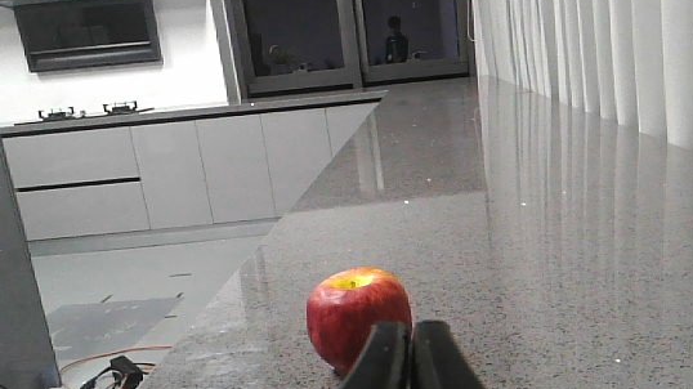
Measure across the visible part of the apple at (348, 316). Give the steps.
Physical span ≈ 7.1 cm
Edge pixels: (312, 344), (399, 279)
Span in pixels = √((399 − 312)² + (344 − 279)²) = 109 px
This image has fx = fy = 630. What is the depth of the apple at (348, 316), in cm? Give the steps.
Distance from the camera = focal length × physical span ÷ span in pixels = 630 × 7.1 ÷ 109 = 41.0 cm
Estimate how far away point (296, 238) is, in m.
0.797
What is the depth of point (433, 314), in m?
0.519
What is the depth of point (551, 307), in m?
0.509
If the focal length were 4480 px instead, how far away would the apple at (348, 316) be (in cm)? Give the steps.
Distance from the camera = focal length × physical span ÷ span in pixels = 4480 × 7.1 ÷ 109 = 291.8 cm
